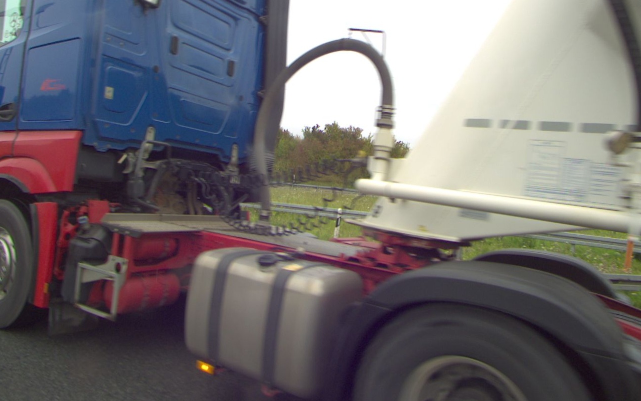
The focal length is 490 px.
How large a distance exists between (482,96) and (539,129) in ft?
1.35

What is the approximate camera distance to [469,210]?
2.85 meters

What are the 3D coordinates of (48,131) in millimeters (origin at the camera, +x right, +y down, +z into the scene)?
(-2120, -516, 3771)

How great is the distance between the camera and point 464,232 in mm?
2956

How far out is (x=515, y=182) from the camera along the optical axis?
2.82 m

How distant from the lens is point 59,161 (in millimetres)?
3651

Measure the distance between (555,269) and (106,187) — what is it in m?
3.19

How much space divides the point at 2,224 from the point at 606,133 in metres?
4.72

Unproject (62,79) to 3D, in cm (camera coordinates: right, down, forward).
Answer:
(-197, -89, 369)

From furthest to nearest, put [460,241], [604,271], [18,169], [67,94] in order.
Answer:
[18,169], [67,94], [604,271], [460,241]

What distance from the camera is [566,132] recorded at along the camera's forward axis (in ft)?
8.74

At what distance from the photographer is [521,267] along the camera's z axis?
144 inches

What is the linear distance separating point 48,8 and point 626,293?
15.1 ft

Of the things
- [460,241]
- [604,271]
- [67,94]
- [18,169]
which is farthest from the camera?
[18,169]

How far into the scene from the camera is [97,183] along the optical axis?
343cm

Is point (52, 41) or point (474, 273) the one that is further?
point (52, 41)

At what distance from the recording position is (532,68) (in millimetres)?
2912

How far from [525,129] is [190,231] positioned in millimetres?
2465

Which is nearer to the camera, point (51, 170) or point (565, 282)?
point (565, 282)

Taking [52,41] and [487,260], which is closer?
[487,260]

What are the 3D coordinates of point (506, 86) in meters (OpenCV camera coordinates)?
(1.15, -0.68, 3.05)

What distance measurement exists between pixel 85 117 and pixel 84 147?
21cm

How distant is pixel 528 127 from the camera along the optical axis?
2699 mm
